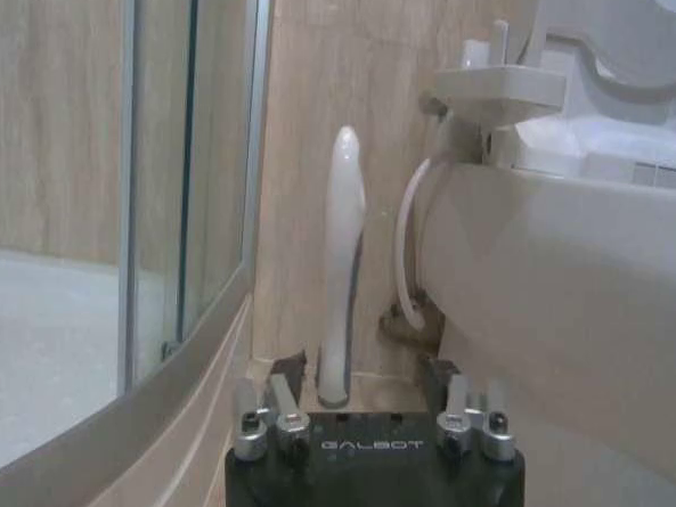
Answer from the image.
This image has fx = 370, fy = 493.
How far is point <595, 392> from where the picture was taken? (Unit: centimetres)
38.4 centimetres, roughly.

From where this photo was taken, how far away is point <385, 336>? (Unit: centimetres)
Looks like 91.8 centimetres.

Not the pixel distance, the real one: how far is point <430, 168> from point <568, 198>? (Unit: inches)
Somewhere around 10.7 inches.

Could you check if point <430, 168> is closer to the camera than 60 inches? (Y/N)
Y

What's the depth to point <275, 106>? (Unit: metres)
Around 0.846 metres.

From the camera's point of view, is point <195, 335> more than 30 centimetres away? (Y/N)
Y

